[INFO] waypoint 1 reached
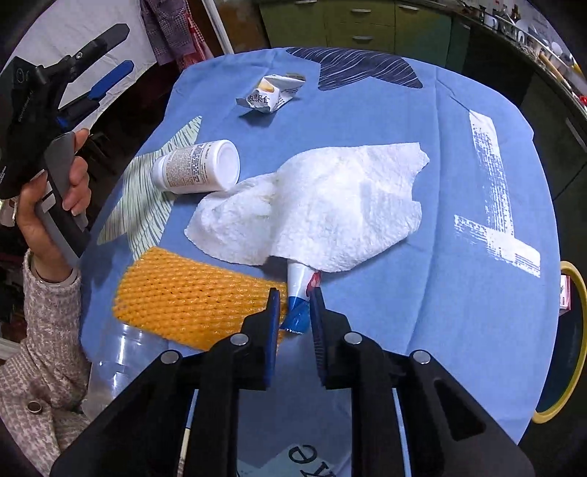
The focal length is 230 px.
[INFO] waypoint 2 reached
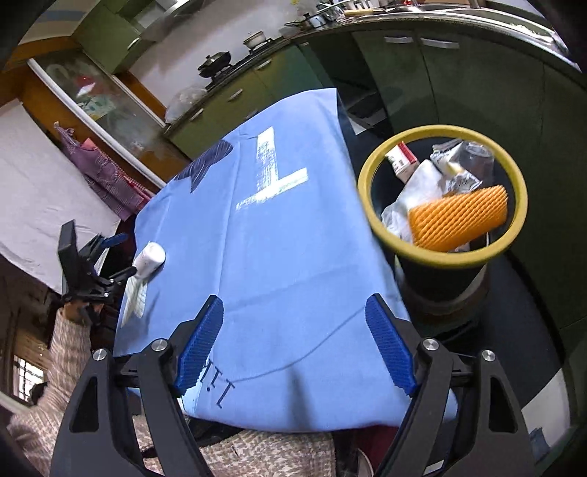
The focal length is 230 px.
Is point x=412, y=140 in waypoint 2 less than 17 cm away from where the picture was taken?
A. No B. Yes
A
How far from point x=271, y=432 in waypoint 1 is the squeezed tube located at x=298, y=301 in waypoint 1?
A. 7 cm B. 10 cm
B
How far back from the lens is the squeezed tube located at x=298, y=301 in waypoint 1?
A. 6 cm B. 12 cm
B
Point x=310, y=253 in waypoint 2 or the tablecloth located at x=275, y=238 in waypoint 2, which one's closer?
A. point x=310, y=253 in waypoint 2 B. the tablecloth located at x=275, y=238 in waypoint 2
A
